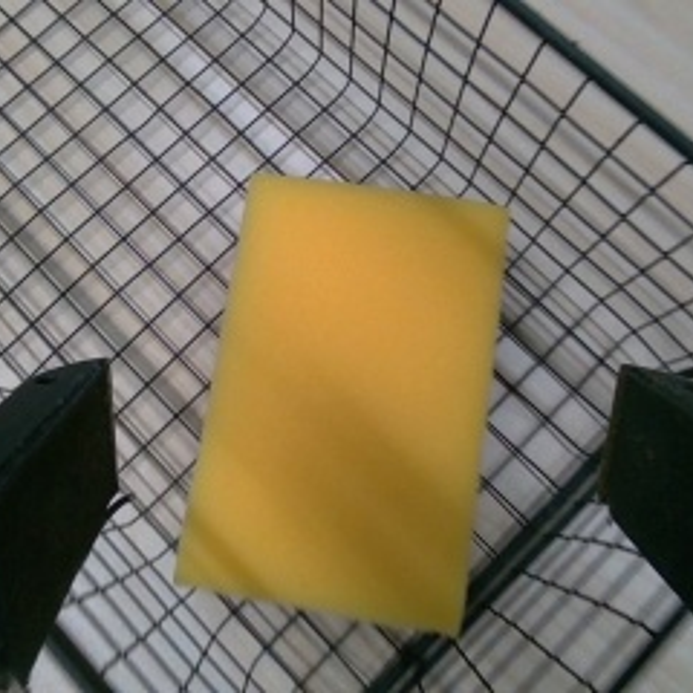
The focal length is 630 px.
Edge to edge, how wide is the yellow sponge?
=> 6.7 centimetres
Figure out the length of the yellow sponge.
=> 10.5 centimetres
